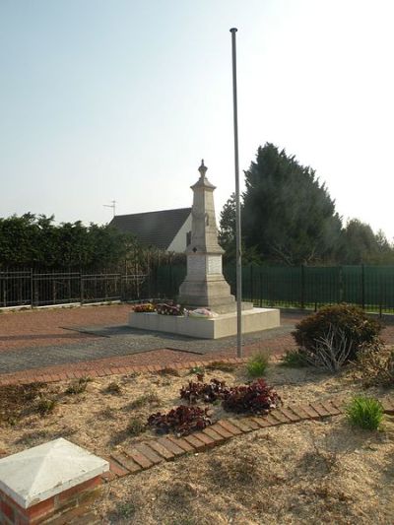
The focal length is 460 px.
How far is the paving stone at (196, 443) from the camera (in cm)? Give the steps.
Endpoints: (188, 435), (203, 449)
True size ≈ 15.9 cm
Size in the image = √((203 - 188)² + (449 - 435)²) = 21 px
Depth = focal length · true size / size in the image = 460 · 15.9 / 21 = 348.3 cm
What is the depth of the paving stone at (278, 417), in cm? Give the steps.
Endpoints: (270, 412), (289, 423)
True size ≈ 19.9 cm
Size in the image = √((289 - 270)² + (423 - 412)²) = 22 px
Depth = focal length · true size / size in the image = 460 · 19.9 / 22 = 416.1 cm
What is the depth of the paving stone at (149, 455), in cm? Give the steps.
Endpoints: (137, 444), (159, 463)
True size ≈ 21.9 cm
Size in the image = √((159 - 137)² + (463 - 444)²) = 29 px
Depth = focal length · true size / size in the image = 460 · 21.9 / 29 = 347.4 cm
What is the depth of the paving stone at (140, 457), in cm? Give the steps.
Endpoints: (128, 448), (150, 467)
True size ≈ 21.4 cm
Size in the image = √((150 - 128)² + (467 - 448)²) = 29 px
Depth = focal length · true size / size in the image = 460 · 21.4 / 29 = 339.4 cm
